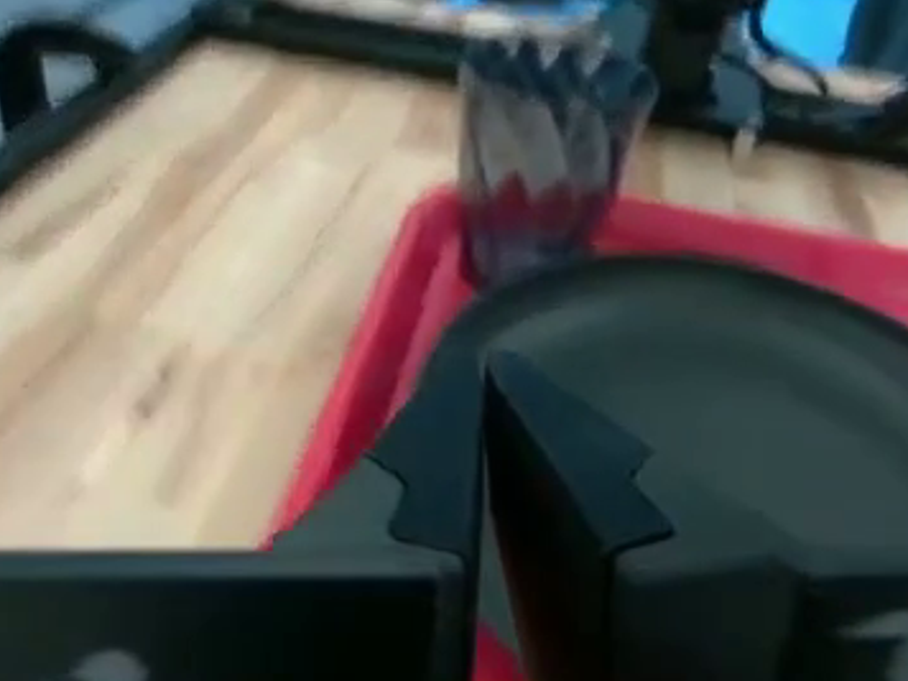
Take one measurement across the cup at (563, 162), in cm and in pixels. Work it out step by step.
Actual size: about 7.5 cm
Endpoints: (460, 160), (624, 164)
Size in pixels = sqrt((624 - 460)^2 + (164 - 160)^2) = 164 px
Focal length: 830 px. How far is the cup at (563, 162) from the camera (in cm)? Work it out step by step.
Distance from the camera = focal length * actual size / size in pixels = 830 * 7.5 / 164 = 38.0 cm
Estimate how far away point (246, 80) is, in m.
0.604
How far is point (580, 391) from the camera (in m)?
0.349
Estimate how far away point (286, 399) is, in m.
0.349
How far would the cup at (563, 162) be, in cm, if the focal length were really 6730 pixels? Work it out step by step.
Distance from the camera = focal length * actual size / size in pixels = 6730 * 7.5 / 164 = 307.8 cm
